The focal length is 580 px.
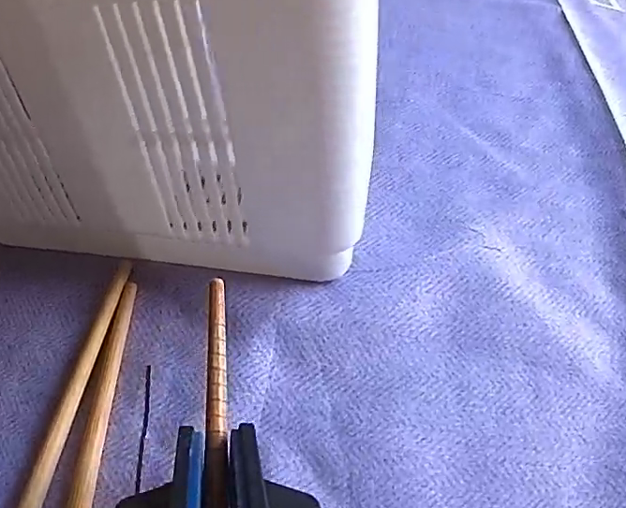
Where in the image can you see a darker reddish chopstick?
(216,339)

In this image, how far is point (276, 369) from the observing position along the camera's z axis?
0.159m

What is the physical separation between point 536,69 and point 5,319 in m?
0.248

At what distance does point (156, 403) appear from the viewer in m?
0.152

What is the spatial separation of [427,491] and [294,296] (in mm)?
69

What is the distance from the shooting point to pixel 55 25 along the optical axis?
4.25 inches

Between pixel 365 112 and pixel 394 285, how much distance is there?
0.062m

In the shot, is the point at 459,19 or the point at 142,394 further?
the point at 459,19

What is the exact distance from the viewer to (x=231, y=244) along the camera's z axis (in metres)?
0.165

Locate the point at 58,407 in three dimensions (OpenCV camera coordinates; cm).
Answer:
(-7.1, 4.3, 14.7)

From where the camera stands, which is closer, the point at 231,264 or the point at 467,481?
the point at 467,481

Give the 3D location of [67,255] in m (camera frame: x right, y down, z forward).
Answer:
(-0.083, 0.000, 0.185)

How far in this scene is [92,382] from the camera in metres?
0.156

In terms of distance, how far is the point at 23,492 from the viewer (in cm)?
13.2

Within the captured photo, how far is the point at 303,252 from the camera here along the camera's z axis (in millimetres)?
162

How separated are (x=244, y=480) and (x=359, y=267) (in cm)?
9.5

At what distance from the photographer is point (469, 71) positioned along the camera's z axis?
24.7 centimetres

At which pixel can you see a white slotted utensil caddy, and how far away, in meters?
(137, 49), 0.112 meters

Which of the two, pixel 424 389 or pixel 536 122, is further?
pixel 536 122
